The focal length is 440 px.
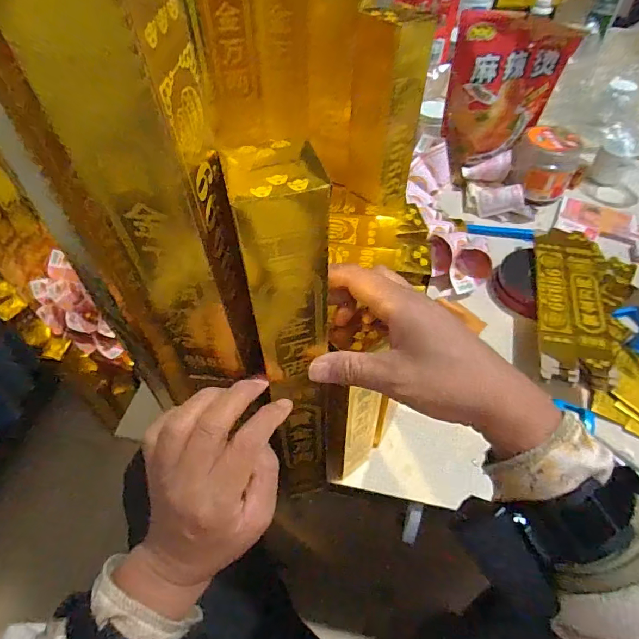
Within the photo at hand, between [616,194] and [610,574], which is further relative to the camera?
[616,194]

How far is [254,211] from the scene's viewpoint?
7.35 inches

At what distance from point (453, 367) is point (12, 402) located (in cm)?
95.5

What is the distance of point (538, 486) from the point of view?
0.804ft

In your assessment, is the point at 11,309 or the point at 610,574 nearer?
the point at 610,574

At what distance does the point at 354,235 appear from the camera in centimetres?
39.3

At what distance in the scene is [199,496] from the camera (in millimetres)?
256

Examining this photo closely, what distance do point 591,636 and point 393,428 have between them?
0.971 feet

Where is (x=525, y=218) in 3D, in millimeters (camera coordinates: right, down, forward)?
(354, -173, 751)

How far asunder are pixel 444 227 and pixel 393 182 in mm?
302

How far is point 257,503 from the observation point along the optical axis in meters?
0.289

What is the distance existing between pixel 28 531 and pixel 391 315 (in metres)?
1.076

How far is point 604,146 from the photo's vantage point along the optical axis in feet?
2.639

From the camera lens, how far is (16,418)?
901 mm

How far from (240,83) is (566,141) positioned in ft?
2.044

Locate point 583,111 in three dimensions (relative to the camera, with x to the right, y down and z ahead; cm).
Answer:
(50.5, -39.7, 83.1)

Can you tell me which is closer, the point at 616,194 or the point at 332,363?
the point at 332,363

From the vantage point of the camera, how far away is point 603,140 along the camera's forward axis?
803 mm

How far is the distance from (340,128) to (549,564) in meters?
0.367

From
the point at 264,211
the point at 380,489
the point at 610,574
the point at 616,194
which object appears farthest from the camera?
the point at 616,194

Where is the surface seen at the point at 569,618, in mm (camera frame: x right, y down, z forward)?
(140, 168, 245)

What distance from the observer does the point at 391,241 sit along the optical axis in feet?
1.274

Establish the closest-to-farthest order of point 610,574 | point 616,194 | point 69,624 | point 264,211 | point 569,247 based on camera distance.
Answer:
point 264,211, point 610,574, point 69,624, point 569,247, point 616,194
